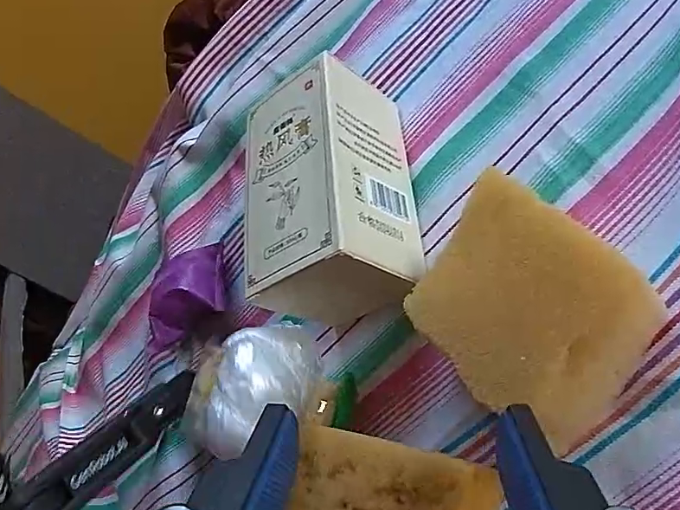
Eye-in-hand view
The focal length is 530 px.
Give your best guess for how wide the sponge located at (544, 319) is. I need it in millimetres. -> 69 millimetres
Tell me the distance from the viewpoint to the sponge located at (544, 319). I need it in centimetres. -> 13.5 centimetres
